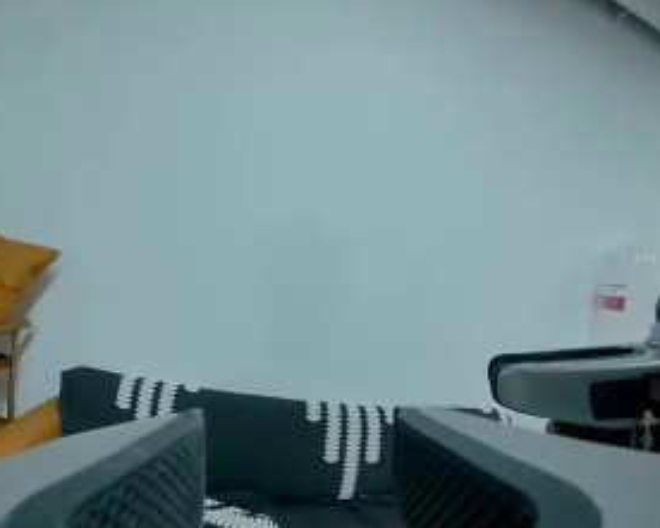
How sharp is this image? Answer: It is rather soft and low in detail, though the main shapes are still clear.
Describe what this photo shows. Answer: Two grey gripper fingers with dark textured pads reach in from the bottom of the view, facing a large plain pale wall. Between and behind them is dark fabric with white leaf-like stripes, with some orange-yellow material beside it. A mustard-coloured cushion is at the left edge, and a clear plastic container and part of a grey and black device are on the right.
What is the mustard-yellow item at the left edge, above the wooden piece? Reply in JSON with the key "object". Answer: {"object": "cushion"}
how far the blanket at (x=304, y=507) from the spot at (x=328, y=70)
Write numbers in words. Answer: one hundred forty-two centimetres
